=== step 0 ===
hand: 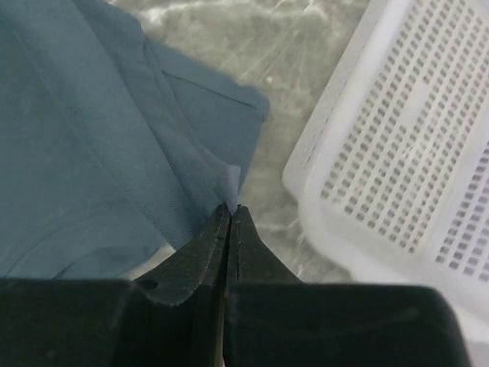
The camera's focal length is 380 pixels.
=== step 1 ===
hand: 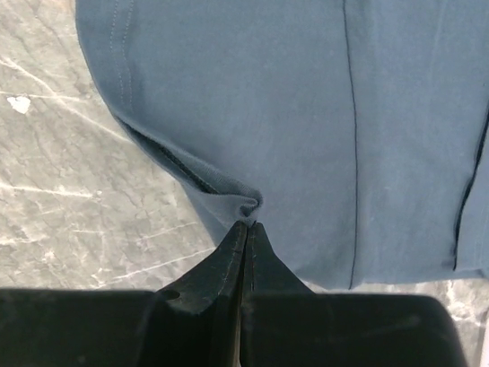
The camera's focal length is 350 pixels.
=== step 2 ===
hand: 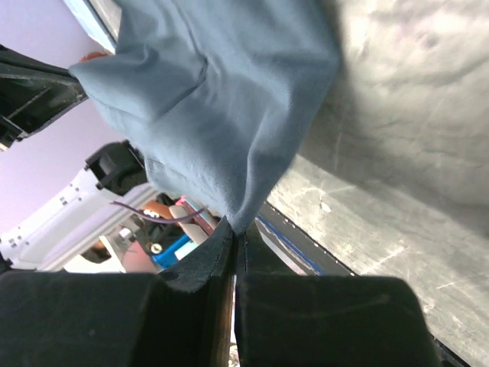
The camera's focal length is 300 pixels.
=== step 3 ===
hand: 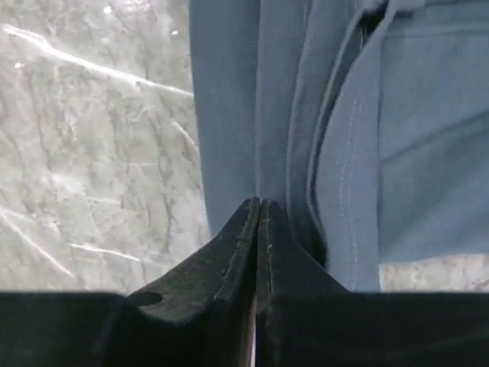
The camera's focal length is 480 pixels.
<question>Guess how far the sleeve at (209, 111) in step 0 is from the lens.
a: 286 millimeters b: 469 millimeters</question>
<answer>a</answer>
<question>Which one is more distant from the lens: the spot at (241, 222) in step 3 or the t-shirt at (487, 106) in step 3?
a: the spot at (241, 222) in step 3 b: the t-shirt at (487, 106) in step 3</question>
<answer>b</answer>
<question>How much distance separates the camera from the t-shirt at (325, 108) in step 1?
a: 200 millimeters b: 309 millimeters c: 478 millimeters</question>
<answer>a</answer>
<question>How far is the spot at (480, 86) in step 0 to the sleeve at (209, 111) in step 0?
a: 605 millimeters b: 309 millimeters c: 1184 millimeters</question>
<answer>b</answer>
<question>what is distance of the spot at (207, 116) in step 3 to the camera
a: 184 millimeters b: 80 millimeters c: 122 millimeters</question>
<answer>a</answer>
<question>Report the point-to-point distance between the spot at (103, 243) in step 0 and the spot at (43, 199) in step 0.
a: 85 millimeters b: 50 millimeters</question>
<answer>b</answer>
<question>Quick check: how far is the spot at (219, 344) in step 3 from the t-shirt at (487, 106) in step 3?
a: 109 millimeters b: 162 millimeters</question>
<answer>b</answer>
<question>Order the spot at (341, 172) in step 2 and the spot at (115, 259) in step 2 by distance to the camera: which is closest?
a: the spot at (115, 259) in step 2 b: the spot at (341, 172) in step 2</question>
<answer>b</answer>
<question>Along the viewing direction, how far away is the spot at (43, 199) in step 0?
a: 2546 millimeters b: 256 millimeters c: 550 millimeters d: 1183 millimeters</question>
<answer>b</answer>
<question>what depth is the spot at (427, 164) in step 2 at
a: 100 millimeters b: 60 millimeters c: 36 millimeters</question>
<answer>a</answer>
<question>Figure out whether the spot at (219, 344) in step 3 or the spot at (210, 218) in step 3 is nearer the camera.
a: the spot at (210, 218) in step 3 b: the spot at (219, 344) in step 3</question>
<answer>b</answer>
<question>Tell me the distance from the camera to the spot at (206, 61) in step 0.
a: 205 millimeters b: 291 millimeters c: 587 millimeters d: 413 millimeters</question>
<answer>b</answer>
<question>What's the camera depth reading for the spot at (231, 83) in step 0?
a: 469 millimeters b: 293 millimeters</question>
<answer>b</answer>
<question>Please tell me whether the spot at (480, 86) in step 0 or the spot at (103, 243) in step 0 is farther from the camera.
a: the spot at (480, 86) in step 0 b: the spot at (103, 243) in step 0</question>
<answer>a</answer>
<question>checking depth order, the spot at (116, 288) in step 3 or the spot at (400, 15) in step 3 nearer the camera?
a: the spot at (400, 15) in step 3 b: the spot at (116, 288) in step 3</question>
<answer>a</answer>
